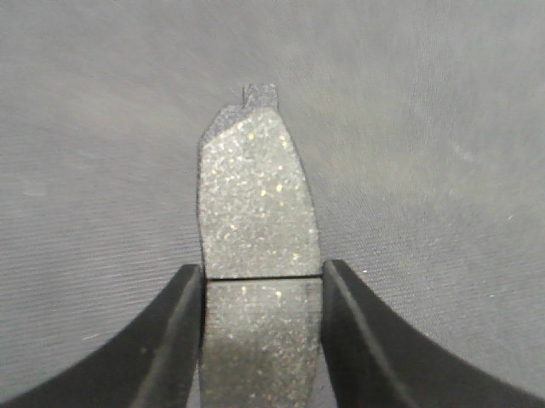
1. Need the closer of the spot at [394, 359] and the spot at [392, 107] to the camera. Reply in plain English.
Looking at the spot at [394, 359] and the spot at [392, 107], the camera sits closer to the spot at [394, 359].
2. Is the spot at [253, 183] more in the foreground than the spot at [14, 318]?
yes
3. If I drew a straight line from the spot at [394, 359] to the spot at [60, 225], how long would it be? (Unit: mm) Reply in plain English.
The spot at [394, 359] and the spot at [60, 225] are 199 mm apart.
4. How much distance lies between the spot at [14, 318] and the spot at [231, 23], point to point? (Unit: mm) Reply in plain English.
The direct distance between the spot at [14, 318] and the spot at [231, 23] works out to 204 mm.
